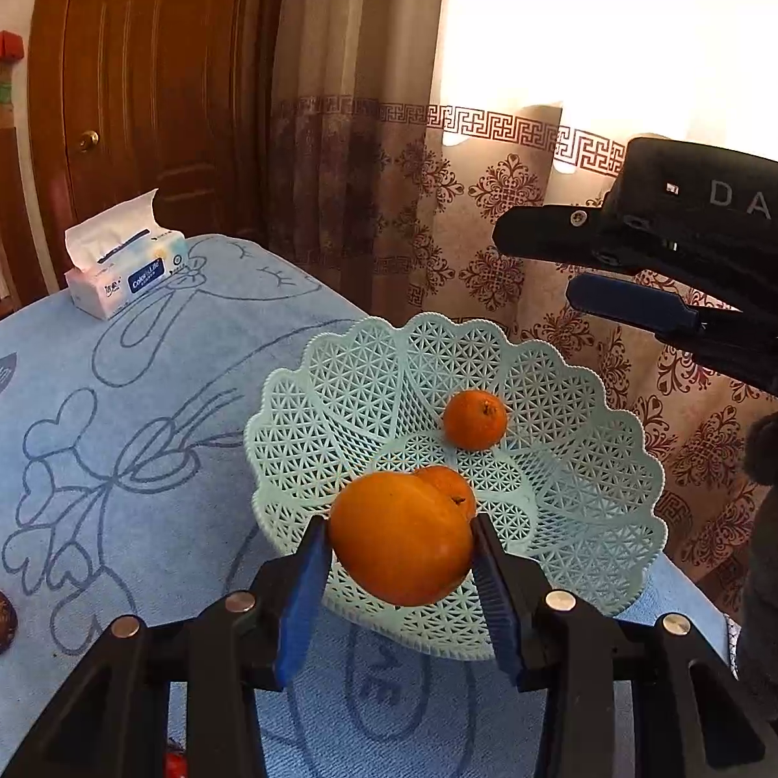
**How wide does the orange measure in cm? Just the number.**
4.1

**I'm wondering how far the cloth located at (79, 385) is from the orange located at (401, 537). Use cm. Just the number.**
31.1

